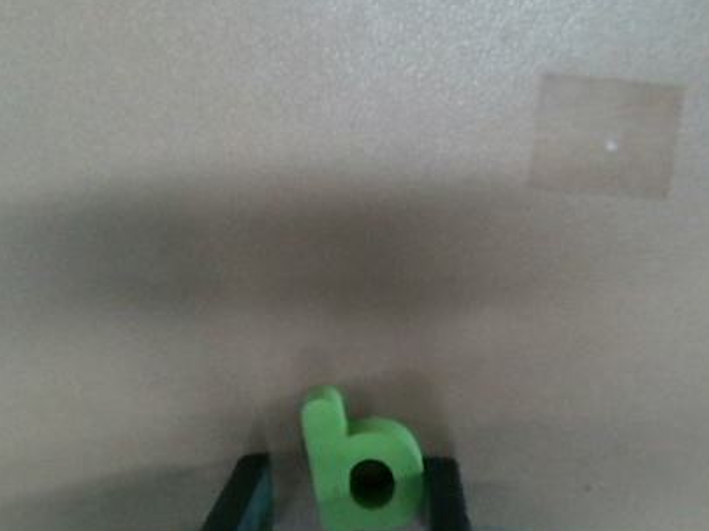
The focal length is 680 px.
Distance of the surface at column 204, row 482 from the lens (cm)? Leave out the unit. 16
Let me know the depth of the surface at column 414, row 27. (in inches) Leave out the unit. 5
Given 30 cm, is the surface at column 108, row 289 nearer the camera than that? yes
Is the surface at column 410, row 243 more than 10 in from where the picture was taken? no
